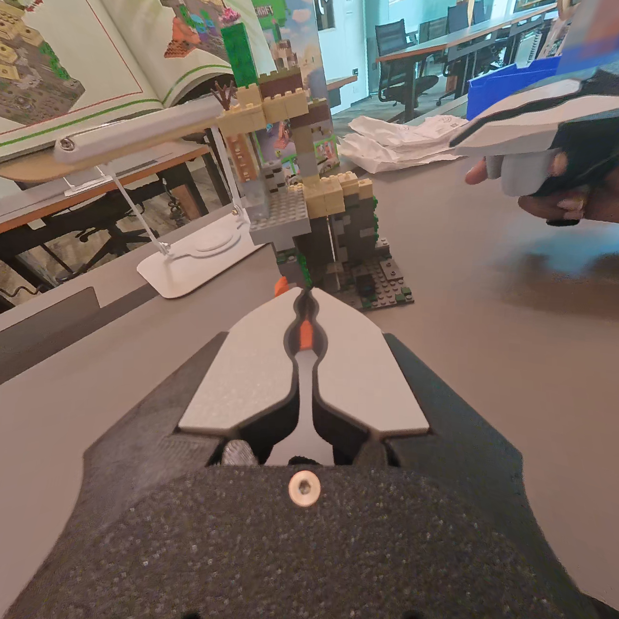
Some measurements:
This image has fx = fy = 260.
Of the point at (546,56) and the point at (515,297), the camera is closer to the point at (515,297).
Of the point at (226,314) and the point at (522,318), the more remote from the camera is the point at (226,314).
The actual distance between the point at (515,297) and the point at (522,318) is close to 26 mm.
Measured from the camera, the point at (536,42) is 3527 mm away.
